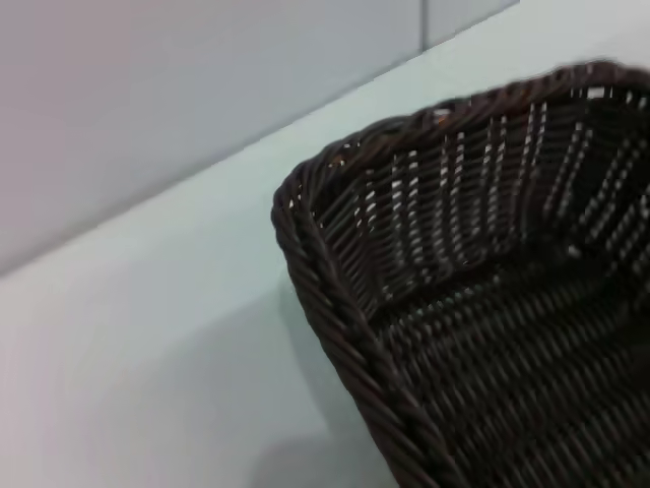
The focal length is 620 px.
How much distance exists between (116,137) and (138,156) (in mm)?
23

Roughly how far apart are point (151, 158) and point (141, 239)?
58mm

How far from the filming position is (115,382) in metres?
0.38

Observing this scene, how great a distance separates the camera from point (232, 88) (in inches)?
17.13

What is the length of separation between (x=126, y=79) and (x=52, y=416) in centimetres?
20.9

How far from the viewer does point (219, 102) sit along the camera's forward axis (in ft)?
1.44

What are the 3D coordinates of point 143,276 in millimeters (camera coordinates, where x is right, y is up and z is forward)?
(-118, -20, 420)

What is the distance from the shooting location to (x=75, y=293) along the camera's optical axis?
41.9 centimetres

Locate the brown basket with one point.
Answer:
(456,254)

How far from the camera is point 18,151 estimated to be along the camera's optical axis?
1.256 feet

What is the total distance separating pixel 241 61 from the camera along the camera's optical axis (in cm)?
42.4

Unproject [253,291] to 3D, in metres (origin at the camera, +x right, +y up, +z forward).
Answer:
(-0.042, -0.029, 0.397)

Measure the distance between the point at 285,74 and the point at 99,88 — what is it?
5.20 inches

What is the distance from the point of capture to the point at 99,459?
0.35m

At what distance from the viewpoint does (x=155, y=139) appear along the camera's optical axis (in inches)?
16.95
